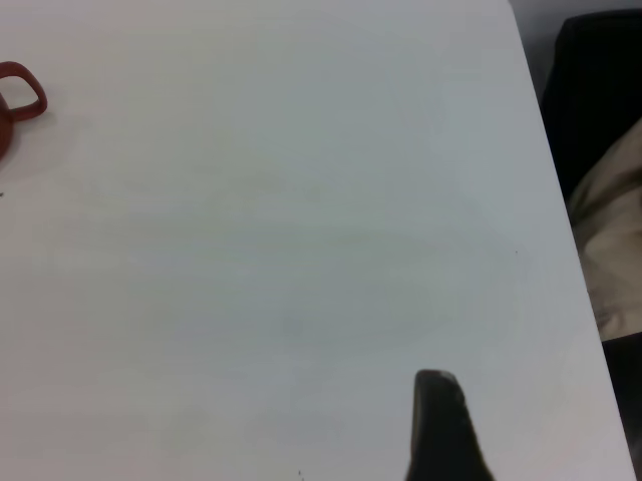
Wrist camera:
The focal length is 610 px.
Comparing the point at column 398, row 304 with the point at column 234, row 97, the nearer to the camera is the point at column 398, row 304.
Of the point at column 270, row 22 and the point at column 77, row 449, the camera is closer to the point at column 77, row 449.
The estimated depth of the point at column 86, row 54 from the camera is 606 mm.
Seen from the camera, the point at column 32, row 97 lies at a depth of 563 mm.
The camera sees the point at column 555, row 390 at a depth of 464 mm.
Measured in 3D, the distance from the point at column 234, row 97 to the point at column 270, row 22 is 114 mm.
The point at column 77, row 449 lies at a distance from the point at column 86, row 54 of about 383 mm.
